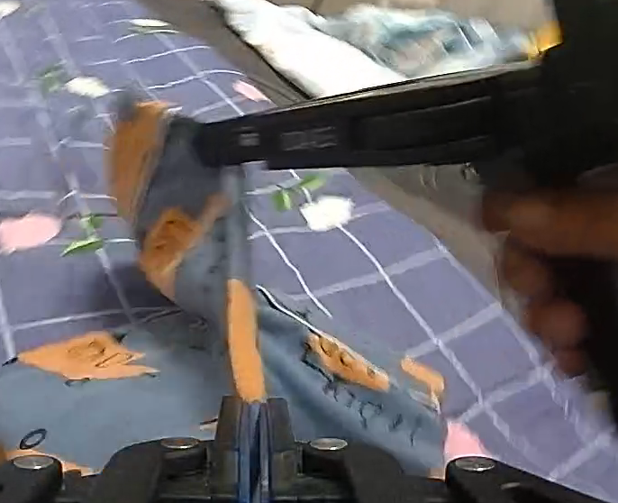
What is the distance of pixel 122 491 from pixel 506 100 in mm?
139

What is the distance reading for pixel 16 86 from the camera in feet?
1.79

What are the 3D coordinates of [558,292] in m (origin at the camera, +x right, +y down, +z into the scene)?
(0.072, 0.012, 0.186)

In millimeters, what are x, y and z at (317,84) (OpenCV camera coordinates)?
(14, -244, 969)

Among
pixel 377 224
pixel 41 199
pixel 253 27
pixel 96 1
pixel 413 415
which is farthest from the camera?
pixel 253 27

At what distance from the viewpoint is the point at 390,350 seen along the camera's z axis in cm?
41.2

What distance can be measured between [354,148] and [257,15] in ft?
3.56

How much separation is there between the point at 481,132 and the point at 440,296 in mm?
304

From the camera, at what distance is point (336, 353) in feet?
1.22

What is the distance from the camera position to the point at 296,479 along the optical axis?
0.360ft

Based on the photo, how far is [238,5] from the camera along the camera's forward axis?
1.23 m

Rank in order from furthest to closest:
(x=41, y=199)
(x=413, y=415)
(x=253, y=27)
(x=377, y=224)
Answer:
(x=253, y=27)
(x=377, y=224)
(x=41, y=199)
(x=413, y=415)

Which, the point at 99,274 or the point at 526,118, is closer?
the point at 526,118

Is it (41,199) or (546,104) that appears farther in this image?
(41,199)

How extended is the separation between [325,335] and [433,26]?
0.95m

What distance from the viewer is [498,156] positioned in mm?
182

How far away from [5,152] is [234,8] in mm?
877

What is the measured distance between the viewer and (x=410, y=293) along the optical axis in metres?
0.47

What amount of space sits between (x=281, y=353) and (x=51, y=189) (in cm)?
19.7

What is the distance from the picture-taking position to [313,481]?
0.11 metres

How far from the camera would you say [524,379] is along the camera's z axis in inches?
16.86

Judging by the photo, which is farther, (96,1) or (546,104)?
(96,1)

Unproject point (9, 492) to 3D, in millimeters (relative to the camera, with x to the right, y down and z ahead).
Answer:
(-43, 35, 87)
